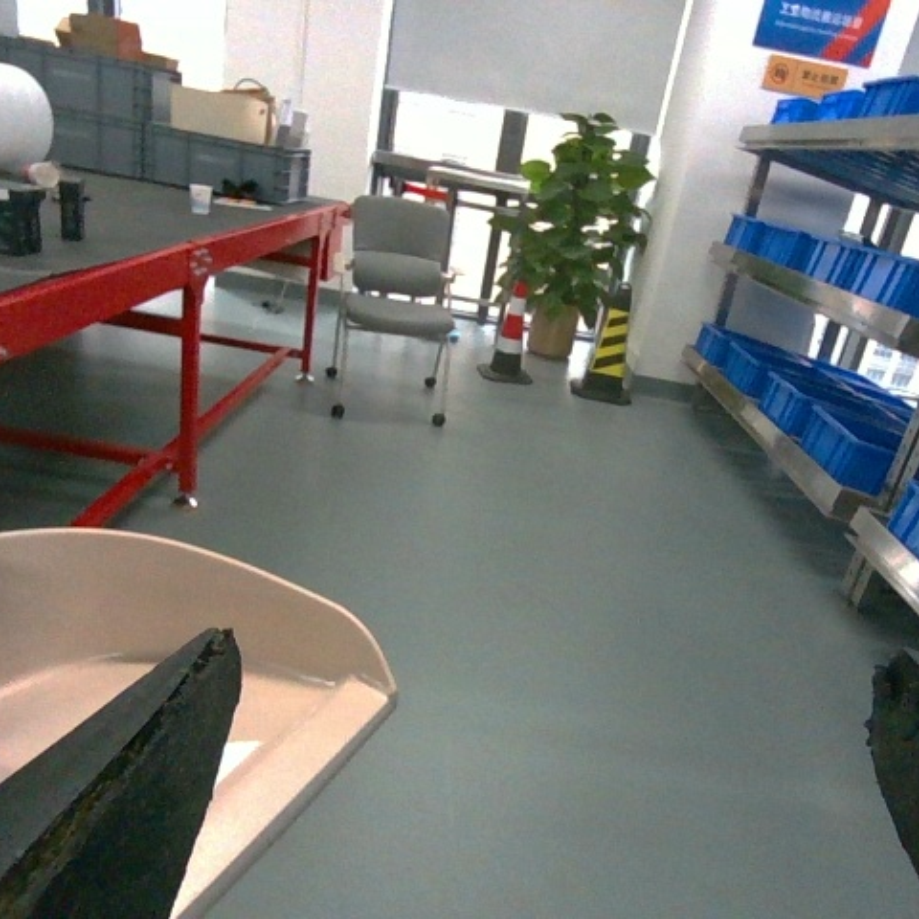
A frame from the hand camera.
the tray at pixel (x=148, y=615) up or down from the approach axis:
down
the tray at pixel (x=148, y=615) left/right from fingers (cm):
15.8 to the left
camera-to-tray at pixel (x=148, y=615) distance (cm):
32.9
